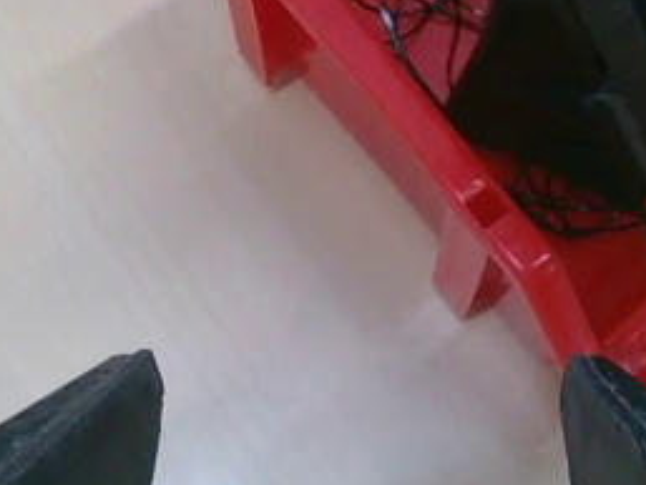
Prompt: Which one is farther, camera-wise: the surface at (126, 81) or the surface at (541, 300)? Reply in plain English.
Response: That would be the surface at (126, 81).

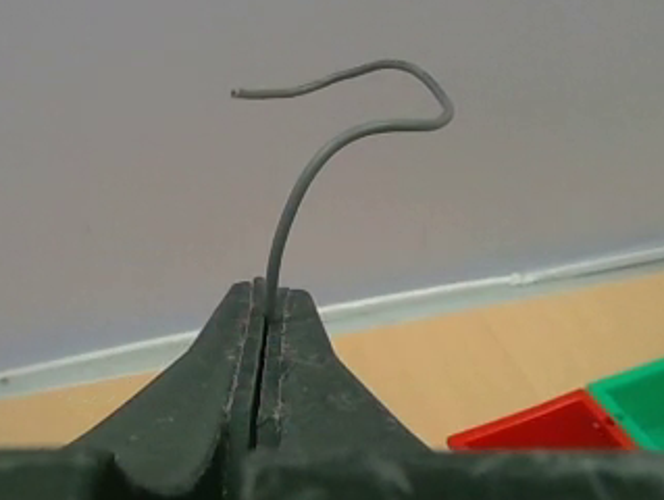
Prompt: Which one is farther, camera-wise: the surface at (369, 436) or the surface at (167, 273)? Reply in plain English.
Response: That would be the surface at (167, 273).

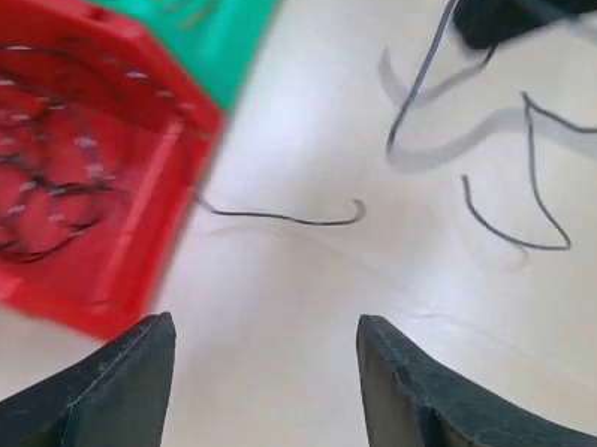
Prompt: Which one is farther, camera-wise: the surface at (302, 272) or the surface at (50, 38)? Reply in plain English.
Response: That would be the surface at (302, 272).

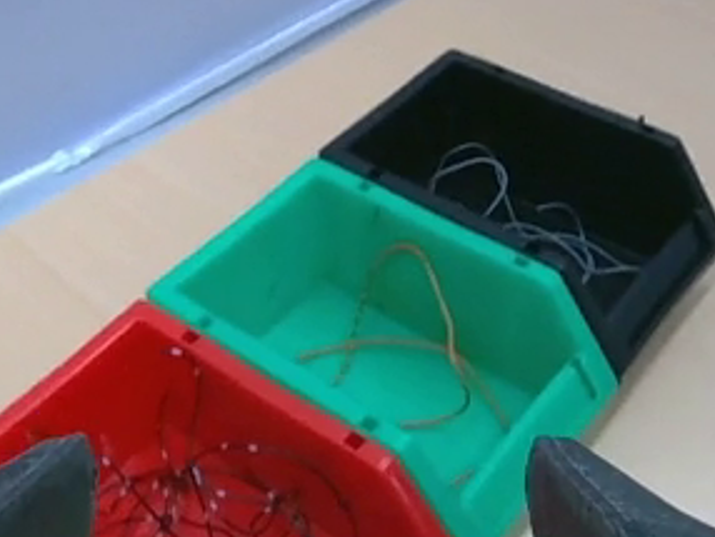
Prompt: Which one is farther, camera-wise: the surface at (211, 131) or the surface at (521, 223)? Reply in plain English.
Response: That would be the surface at (211, 131).

